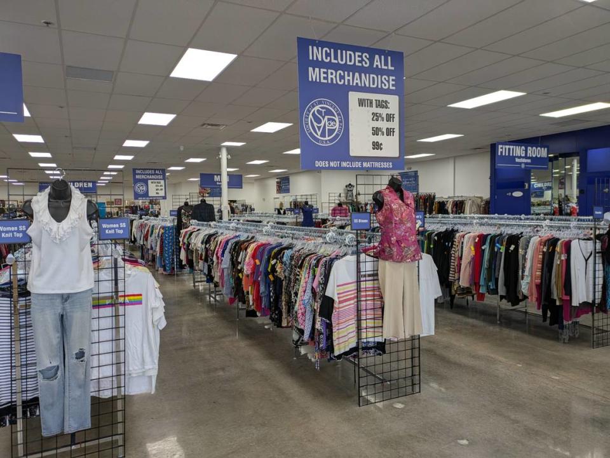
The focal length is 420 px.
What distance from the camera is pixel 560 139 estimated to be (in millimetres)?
11500

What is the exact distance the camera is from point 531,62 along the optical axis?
5547 mm

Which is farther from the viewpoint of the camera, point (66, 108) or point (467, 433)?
point (66, 108)

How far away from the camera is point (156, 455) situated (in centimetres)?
287

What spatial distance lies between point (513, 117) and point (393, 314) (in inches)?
299

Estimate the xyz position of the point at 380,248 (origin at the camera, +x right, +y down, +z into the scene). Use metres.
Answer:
(0.63, 0.16, 3.47)

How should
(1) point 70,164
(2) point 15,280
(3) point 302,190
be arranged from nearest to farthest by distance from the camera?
(2) point 15,280
(1) point 70,164
(3) point 302,190

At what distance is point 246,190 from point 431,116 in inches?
805

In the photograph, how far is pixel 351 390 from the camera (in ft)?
12.5

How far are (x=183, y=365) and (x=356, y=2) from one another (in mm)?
4022

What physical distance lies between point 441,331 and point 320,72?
12.2ft

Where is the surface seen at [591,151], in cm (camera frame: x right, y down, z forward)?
(742, -201, 1077)

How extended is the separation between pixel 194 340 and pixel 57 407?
2.74 m

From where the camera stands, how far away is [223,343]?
5168 mm

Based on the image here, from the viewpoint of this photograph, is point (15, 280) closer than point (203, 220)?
Yes

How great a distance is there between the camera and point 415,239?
3.43 metres

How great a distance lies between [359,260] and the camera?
3.47 m

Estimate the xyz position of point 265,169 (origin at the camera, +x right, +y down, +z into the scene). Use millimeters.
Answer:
(-1869, -2781, 19594)

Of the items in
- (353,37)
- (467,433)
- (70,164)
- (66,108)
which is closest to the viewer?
(467,433)

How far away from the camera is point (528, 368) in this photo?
4.21m

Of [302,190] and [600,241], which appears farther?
[302,190]

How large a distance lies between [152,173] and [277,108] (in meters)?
7.72

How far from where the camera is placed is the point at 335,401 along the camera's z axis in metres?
3.60
